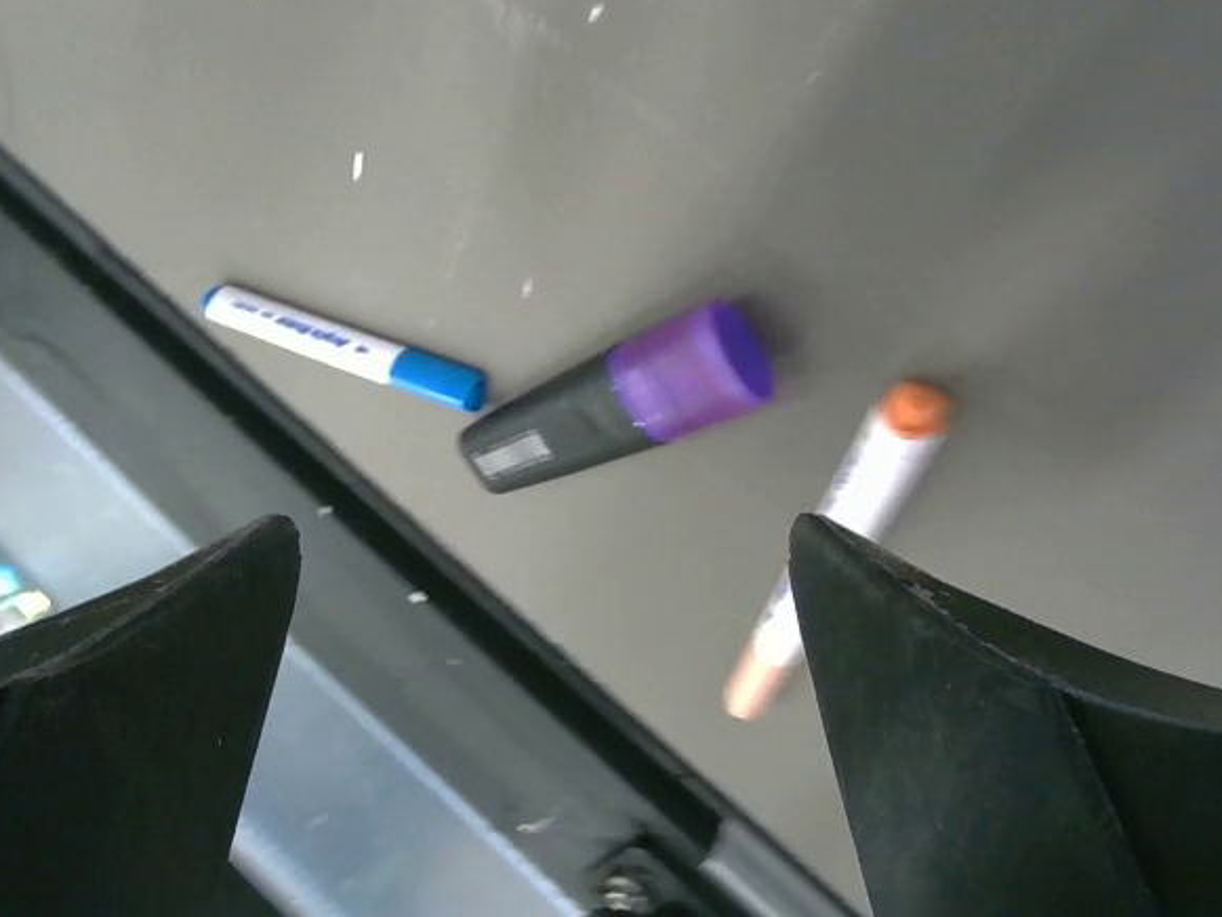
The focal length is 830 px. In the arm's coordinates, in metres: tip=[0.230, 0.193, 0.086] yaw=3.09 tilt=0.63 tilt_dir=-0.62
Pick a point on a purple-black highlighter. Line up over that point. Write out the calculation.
Purple-black highlighter: at (627, 402)
Where the gripper would land: (669, 402)
Offset right in the picture ≈ -0.011 m
Offset up in the picture ≈ -0.004 m
Picture right, in the arm's axes = (cos(yaw), sin(yaw)) = (cos(3.09), sin(3.09)) = (-0.999, 0.052)
Picture up, in the arm's axes = (-sin(yaw), cos(yaw)) = (-0.052, -0.999)
Move = offset right × picture right + offset up × picture up = -0.011 × (-0.999, 0.052) + (-0.004) × (-0.052, -0.999) = (0.011, 0.003) m
Target = tip + move = (0.230, 0.193) + (0.011, 0.003) = (0.241, 0.196) m
Distance to move = √(0.011² + 0.003²) = 0.011 m
Lined up before moving (within 0.02 m)? 0.011 < 0.02, so yes
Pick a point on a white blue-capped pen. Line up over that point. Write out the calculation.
White blue-capped pen: at (343, 348)
Where the gripper would land: (669, 402)
Offset right in the picture ≈ -0.119 m
Offset up in the picture ≈ -0.024 m, after correcting for the viewing angle (in raw pixels, the point is above the landing spot)
Picture right, in the arm's axes = (cos(yaw), sin(yaw)) = (cos(3.09), sin(3.09)) = (-0.999, 0.052)
Picture up, in the arm's axes = (-sin(yaw), cos(yaw)) = (-0.052, -0.999)
Move = offset right × picture right + offset up × picture up = -0.119 × (-0.999, 0.052) + (-0.024) × (-0.052, -0.999) = (0.120, 0.018) m
Target = tip + move = (0.230, 0.193) + (0.120, 0.018) = (0.350, 0.211) m
Distance to move = √(0.120² + 0.018²) = 0.121 m
Lined up before moving (within 0.02 m)? 0.121 ≥ 0.02, so no
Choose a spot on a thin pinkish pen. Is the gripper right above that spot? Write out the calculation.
Thin pinkish pen: at (873, 482)
Where the gripper would land: (669, 402)
Offset right in the picture ≈ 0.046 m
Offset up in the picture ≈ -0.008 m
Picture right, in the arm's axes = (cos(yaw), sin(yaw)) = (cos(3.09), sin(3.09)) = (-0.999, 0.052)
Picture up, in the arm's axes = (-sin(yaw), cos(yaw)) = (-0.052, -0.999)
Move = offset right × picture right + offset up × picture up = 0.046 × (-0.999, 0.052) + (-0.008) × (-0.052, -0.999) = (-0.046, 0.010) m
Target = tip + move = (0.230, 0.193) + (-0.046, 0.010) = (0.184, 0.203) m
Distance to move = √((-0.046)² + 0.010²) = 0.047 m
Lined up (within 0.02 m)? 0.047 ≥ 0.02, so no
